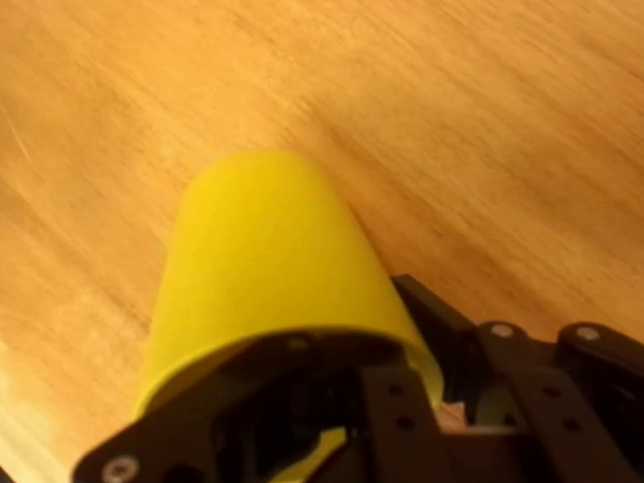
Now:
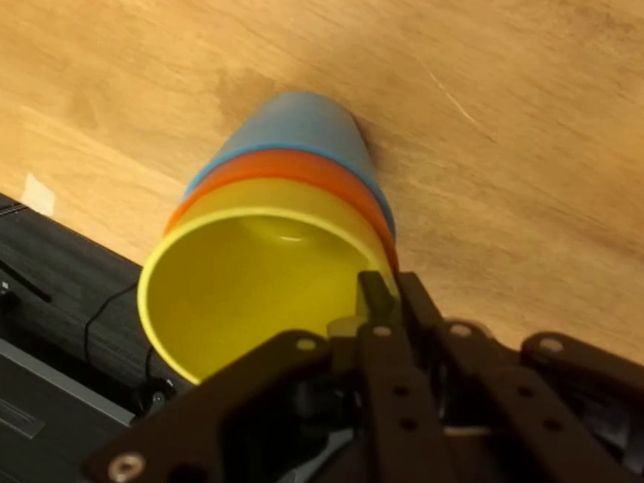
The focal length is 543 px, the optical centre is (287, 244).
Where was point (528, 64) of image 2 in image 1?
[65, 117]
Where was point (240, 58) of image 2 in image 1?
out of view
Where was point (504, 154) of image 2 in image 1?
[48, 195]
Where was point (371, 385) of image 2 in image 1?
on the gripper
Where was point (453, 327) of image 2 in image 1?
on the gripper
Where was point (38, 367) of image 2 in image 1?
out of view
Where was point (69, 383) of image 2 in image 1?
out of view
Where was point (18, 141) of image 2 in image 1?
out of view
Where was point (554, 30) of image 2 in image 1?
[81, 92]
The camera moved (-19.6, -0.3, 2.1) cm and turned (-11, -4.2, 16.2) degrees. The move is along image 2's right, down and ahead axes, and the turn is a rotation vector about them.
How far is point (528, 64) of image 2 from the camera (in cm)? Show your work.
Same point in image 1: (65, 117)
Lens distortion: small
With the camera's turn undone = (65, 117) rotated by (11, 4.2, -16.2) degrees = (58, 73)
Disparity in x = 58 - 528 = -470 px
Pixels from centre = 58 - 287 = -229 px
Depth = (focal length * move right - pixels from centre * move ahead) / disparity = (543 * (-19.6) - (-229) * 2.1) / (-470) = (-10642.8 - (-480.9)) / (-470) = -10161.9 / (-470) = 21.6 cm
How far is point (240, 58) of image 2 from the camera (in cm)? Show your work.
Same point in image 1: out of view, so can't triangulate
Depth by eye: about 25.6 cm
